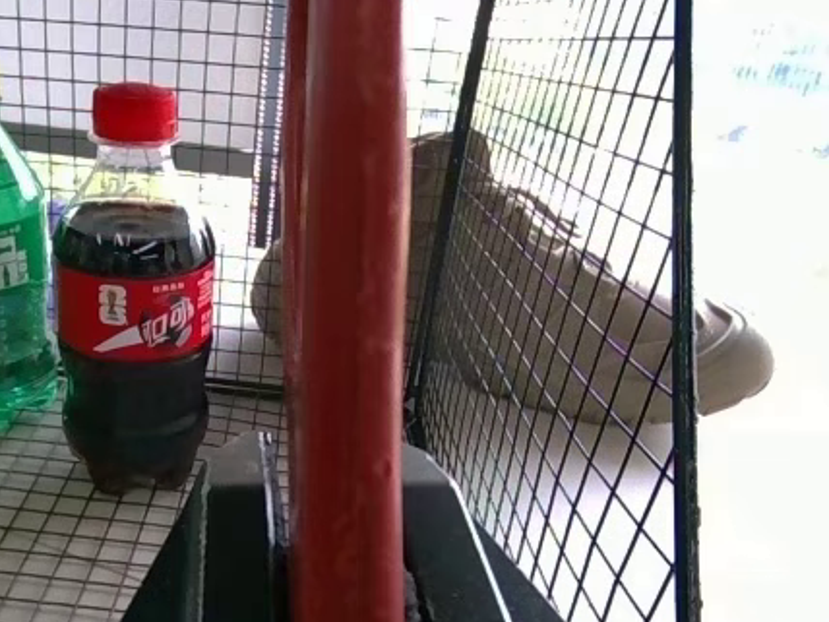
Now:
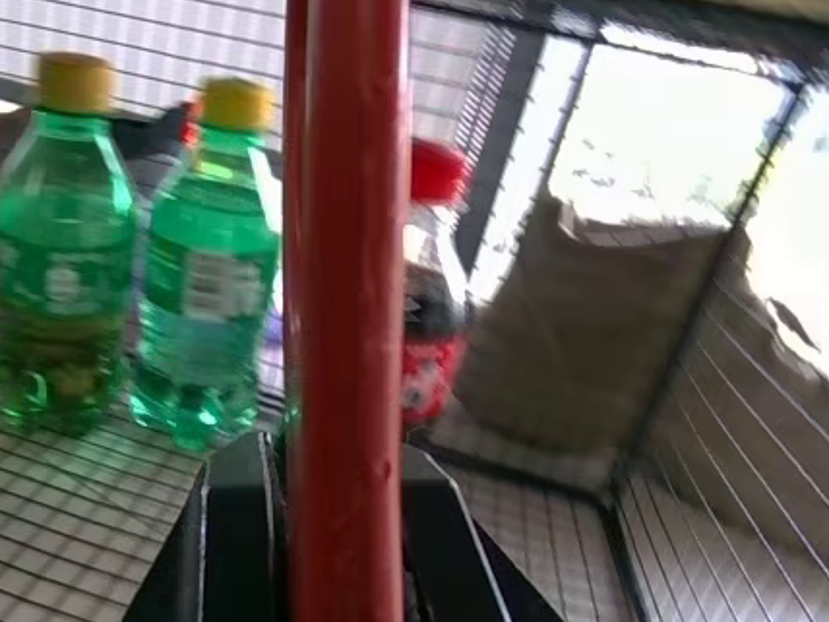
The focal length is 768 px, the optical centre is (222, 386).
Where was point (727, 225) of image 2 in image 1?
[449, 130]
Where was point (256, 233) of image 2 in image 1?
[11, 204]
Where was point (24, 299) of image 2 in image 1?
out of view
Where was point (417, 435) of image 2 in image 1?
[192, 371]
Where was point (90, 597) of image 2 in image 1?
out of view
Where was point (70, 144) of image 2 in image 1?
out of view
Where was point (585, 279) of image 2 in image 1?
hidden
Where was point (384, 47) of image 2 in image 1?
on the gripper
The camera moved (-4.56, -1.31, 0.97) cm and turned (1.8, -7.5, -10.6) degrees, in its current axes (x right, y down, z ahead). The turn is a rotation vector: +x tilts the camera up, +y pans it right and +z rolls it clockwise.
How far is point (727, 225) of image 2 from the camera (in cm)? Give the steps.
Match in image 1: (449, 130)
Lens distortion: small
With the camera's turn undone = (449, 130) rotated by (-1.8, 7.5, 10.6) degrees = (604, 201)
Parallax in x = 604 - 727 = -123 px
Pixels from centre = 604 - 222 = 382 px
Depth = (focal length * move right - pixels from centre * move ahead) / parallax = (768 * (-4.56) - 382 * 0.97) / (-123) = (-3502.08 - 370.54) / (-123) = -3872.62 / (-123) = 31.5 cm
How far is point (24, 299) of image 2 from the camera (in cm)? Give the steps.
Match in image 1: out of view, so can't triangulate
Depth ≈ 30.9 cm
